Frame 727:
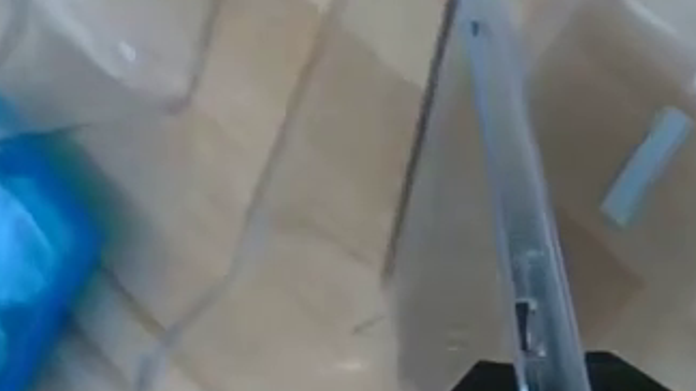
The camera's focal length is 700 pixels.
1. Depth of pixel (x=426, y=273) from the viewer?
10.2 inches
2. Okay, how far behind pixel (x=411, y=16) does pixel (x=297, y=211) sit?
1.7 inches
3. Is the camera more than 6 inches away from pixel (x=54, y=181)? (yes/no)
yes
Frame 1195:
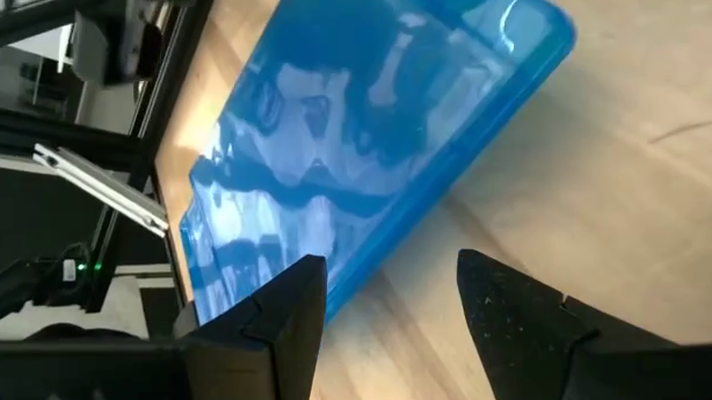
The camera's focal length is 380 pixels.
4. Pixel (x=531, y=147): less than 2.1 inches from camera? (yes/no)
no
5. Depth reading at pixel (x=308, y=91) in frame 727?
10.8 inches
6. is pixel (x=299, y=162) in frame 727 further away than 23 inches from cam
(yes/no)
no
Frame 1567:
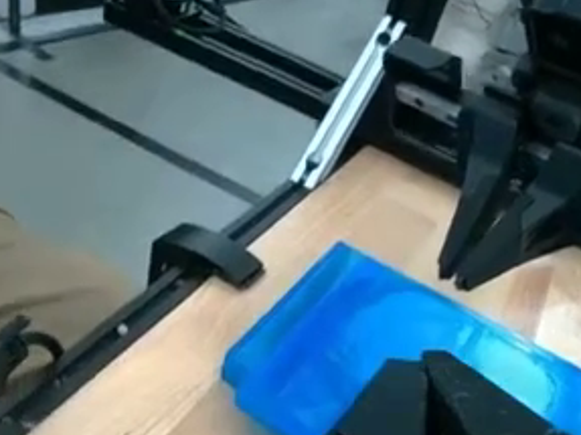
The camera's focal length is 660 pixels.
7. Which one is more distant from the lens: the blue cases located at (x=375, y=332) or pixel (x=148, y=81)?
pixel (x=148, y=81)
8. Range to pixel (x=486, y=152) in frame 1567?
11.4 inches
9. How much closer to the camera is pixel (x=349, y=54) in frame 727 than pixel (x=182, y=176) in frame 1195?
4.4 inches
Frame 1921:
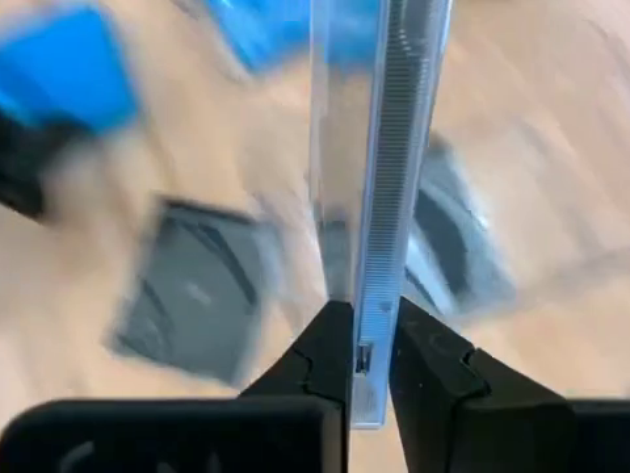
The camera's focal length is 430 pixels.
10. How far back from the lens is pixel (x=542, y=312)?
13.2 inches
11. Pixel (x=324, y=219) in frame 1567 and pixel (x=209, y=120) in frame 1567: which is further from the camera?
pixel (x=209, y=120) in frame 1567
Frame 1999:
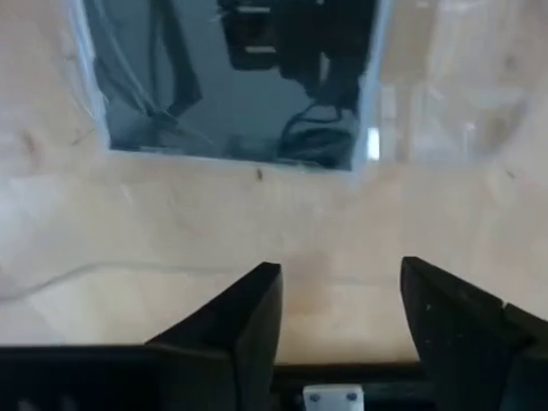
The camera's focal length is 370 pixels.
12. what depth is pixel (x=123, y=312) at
12.4 inches
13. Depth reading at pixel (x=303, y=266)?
10.5 inches
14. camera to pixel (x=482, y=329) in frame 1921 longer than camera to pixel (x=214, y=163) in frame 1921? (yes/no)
no
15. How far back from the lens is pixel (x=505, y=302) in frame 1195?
3.1 inches
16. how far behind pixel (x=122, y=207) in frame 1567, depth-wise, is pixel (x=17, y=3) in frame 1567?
22.5 inches
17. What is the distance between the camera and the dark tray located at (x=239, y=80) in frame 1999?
7.3 inches
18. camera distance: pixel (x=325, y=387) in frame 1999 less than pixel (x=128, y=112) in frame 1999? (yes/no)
no
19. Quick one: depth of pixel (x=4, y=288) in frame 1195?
18.6 inches
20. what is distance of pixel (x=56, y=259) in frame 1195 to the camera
21.1 inches
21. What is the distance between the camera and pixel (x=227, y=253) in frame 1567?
15.5 inches
